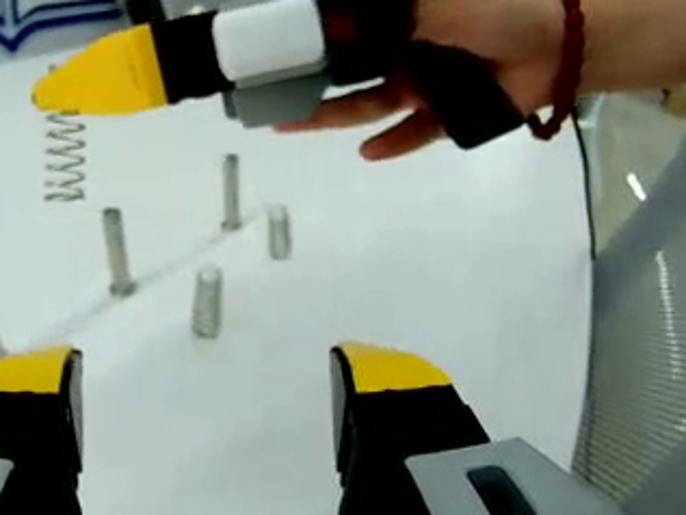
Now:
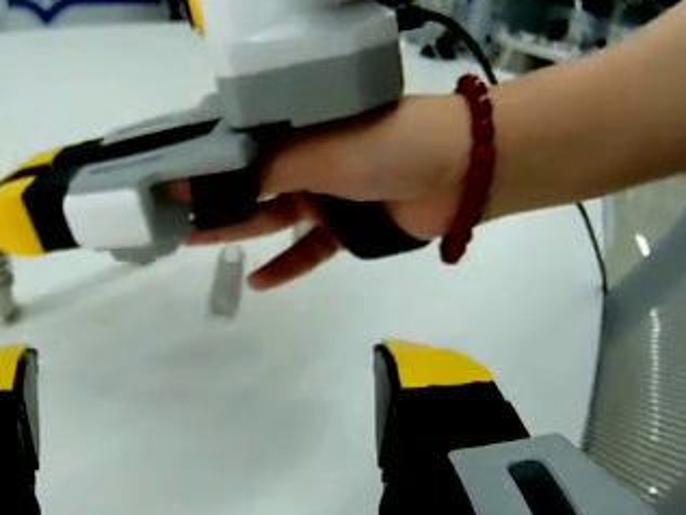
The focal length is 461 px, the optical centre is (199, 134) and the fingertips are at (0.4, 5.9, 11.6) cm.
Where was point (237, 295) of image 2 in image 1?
[218, 313]
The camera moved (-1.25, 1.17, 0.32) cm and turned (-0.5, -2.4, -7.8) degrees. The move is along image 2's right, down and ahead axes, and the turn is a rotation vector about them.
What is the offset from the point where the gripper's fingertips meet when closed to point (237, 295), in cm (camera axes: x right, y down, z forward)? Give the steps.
Match in image 1: (218, 313)
Lens distortion: too large to triangulate
Depth by eye ~ 24.4 cm
Right of the camera ~ 2.1 cm
Down from the camera ~ 8.9 cm
Offset = (right, down, depth) - fingertips = (2.1, 8.9, 24.4) - (0.4, 5.9, 11.6) = (1.7, 3.0, 12.8) cm
If I closed now, would that point be between the fingertips? no
